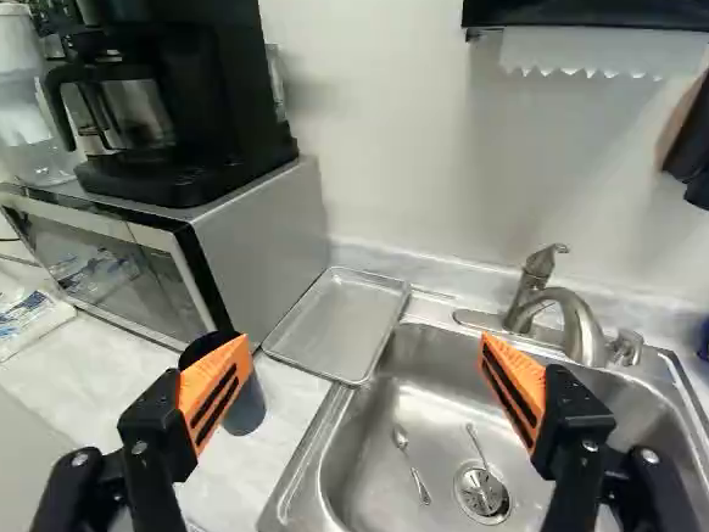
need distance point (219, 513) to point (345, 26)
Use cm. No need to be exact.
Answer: 82
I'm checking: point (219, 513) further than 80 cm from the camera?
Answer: no
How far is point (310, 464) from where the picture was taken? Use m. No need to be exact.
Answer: 0.43
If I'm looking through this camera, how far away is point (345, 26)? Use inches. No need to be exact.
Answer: 22
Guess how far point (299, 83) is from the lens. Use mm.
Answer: 640
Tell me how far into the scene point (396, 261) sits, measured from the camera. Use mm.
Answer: 757
